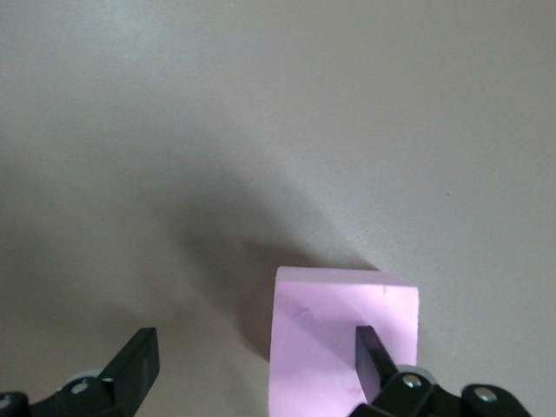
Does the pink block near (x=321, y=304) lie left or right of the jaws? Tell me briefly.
That's right.

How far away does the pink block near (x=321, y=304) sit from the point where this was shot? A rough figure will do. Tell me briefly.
It's about 0.15m away.

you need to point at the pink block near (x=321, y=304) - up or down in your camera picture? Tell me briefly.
Move up in the image.

